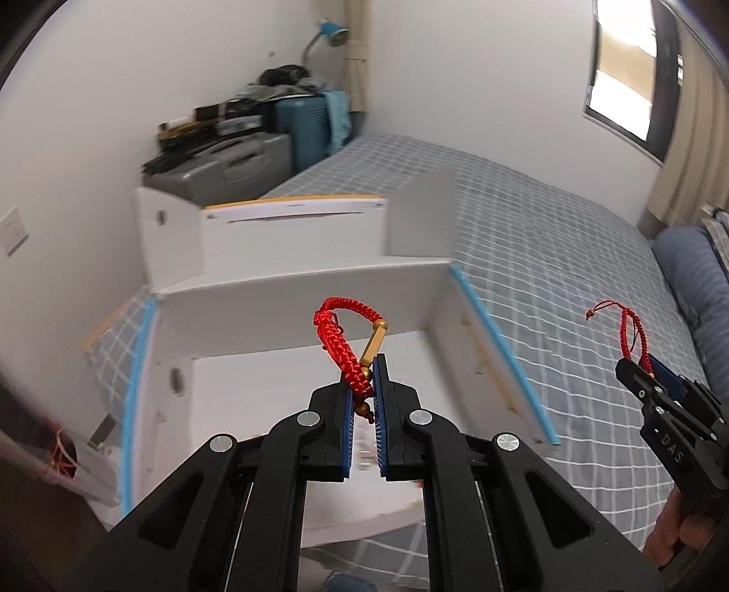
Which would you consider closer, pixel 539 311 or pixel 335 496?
pixel 335 496

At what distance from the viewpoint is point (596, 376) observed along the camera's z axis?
339mm

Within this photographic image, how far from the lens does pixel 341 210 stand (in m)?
0.489

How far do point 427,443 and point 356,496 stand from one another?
0.225 meters

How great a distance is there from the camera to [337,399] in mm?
91

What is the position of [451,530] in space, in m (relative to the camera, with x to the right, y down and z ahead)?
(0.017, 0.043, 0.037)

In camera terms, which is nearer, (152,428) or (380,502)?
(152,428)

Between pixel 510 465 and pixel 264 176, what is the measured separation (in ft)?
2.887

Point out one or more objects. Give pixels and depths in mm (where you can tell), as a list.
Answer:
- red cord bracelet (349, 346)
- open white box (292, 292): 280 mm

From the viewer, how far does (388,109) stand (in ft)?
3.461

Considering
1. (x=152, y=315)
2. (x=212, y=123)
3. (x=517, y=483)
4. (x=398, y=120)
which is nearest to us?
(x=517, y=483)

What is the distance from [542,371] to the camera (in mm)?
345

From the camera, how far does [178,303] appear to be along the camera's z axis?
0.246 metres

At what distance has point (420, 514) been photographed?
0.707 feet

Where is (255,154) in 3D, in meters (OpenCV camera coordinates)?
(-0.311, -0.422, 0.695)

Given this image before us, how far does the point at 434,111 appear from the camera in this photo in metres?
0.989

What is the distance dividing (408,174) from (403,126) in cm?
38.8

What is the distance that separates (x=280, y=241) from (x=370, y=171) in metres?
0.565
